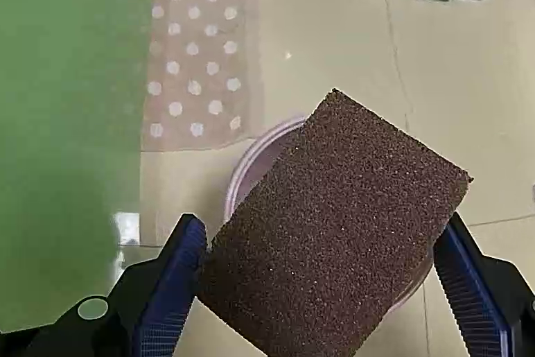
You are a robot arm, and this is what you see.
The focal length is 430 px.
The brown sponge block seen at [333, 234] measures 4.7 cm across.
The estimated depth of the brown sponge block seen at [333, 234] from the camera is 10.6 cm.
